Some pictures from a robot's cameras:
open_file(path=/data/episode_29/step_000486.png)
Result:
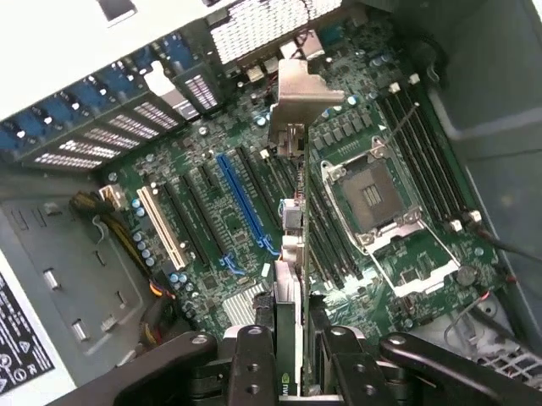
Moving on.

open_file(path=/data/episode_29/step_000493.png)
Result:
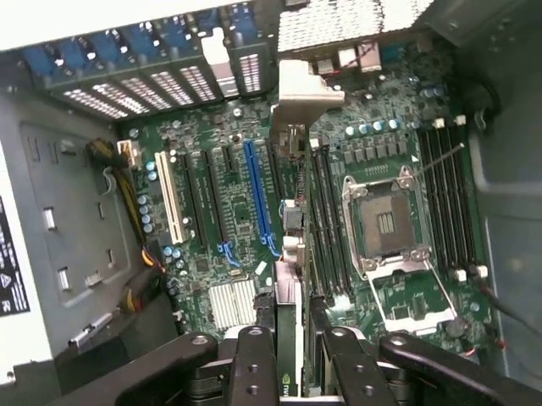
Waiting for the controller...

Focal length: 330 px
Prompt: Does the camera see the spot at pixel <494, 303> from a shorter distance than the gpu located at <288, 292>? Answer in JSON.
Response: {"value": false}

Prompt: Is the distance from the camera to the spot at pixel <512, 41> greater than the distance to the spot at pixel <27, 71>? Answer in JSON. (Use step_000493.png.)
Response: {"value": true}

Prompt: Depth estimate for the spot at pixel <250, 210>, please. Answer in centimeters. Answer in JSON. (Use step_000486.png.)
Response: {"value_cm": 32.1}

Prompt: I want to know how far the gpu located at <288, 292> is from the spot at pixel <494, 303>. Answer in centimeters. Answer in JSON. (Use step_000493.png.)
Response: {"value_cm": 24.7}

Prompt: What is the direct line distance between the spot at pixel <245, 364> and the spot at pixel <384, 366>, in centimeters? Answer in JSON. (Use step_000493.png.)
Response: {"value_cm": 4.1}

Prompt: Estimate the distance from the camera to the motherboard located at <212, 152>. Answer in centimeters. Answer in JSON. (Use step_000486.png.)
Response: {"value_cm": 32.7}

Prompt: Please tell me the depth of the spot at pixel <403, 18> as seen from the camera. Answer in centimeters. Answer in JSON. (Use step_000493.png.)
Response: {"value_cm": 25.4}

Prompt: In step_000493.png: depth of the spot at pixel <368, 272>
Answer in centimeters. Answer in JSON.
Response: {"value_cm": 31.5}

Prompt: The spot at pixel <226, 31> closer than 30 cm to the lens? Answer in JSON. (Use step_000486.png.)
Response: {"value": true}

